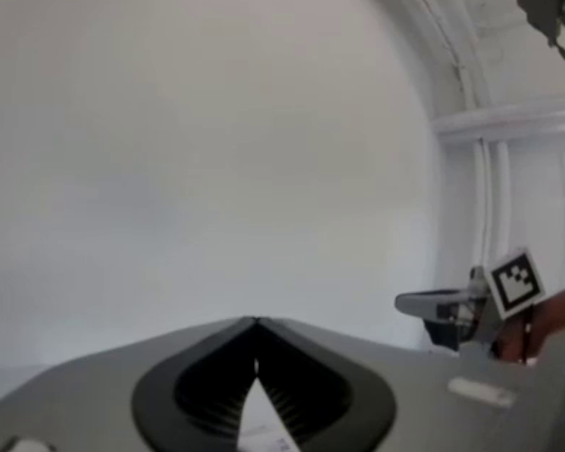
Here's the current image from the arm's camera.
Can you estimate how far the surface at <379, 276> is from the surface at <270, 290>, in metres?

About 0.560 m

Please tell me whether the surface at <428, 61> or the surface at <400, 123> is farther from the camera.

The surface at <428, 61>

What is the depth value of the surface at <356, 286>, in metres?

About 0.851 m

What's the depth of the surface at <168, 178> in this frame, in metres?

About 0.419 m

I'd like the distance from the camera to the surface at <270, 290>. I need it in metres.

About 0.619 m

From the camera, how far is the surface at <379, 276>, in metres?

About 0.935 m

